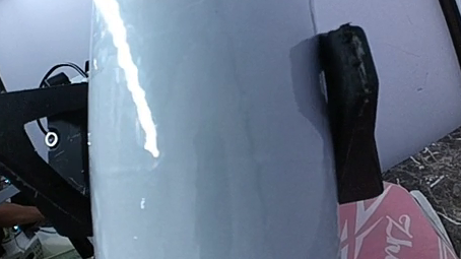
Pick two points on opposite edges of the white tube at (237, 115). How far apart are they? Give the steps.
Real size ≈ 5.2 cm
Endpoints: (89, 123), (323, 111)
Size in the image = √((323 − 89)² + (123 − 111)²) = 234 px
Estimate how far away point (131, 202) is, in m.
0.06
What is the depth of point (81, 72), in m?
0.68
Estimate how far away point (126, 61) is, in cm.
6.8
